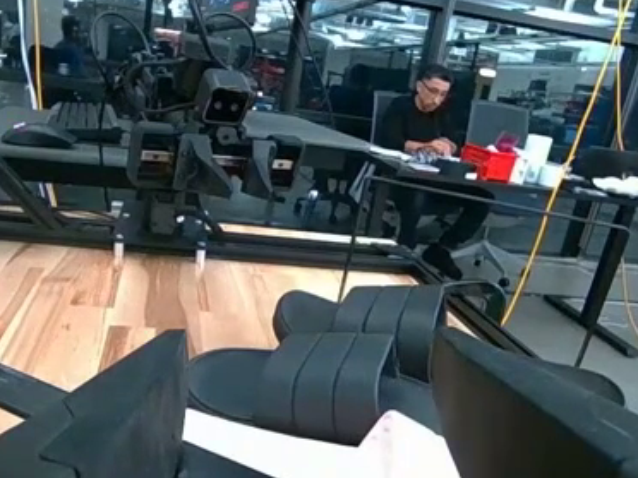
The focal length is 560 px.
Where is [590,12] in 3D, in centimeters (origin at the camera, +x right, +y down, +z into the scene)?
(207.5, -173.9, 452.6)

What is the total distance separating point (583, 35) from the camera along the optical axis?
4.538 meters

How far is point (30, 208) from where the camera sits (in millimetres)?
680

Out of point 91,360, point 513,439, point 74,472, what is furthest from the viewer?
point 91,360

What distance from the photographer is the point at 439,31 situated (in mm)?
4240

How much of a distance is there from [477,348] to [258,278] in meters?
0.636

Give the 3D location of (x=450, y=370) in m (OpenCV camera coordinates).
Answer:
(0.023, 0.023, 0.099)

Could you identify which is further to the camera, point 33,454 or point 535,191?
point 535,191

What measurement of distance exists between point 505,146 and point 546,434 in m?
3.028

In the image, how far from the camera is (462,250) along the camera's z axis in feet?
14.348

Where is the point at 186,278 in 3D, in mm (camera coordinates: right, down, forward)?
(-165, 49, 674)

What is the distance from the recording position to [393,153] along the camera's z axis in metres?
3.111

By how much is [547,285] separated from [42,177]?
4.069 m

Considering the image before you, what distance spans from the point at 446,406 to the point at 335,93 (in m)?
4.337

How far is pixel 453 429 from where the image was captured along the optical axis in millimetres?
97

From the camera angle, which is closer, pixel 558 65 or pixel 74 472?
pixel 74 472

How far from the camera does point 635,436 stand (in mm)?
67

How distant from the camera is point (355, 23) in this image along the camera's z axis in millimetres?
4168

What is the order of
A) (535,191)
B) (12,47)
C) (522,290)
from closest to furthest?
(535,191) < (12,47) < (522,290)

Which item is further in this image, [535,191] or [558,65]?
[558,65]

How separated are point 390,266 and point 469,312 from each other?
6.57 inches

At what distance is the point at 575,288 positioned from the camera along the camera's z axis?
14.373 ft

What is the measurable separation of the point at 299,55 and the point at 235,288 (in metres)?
1.084
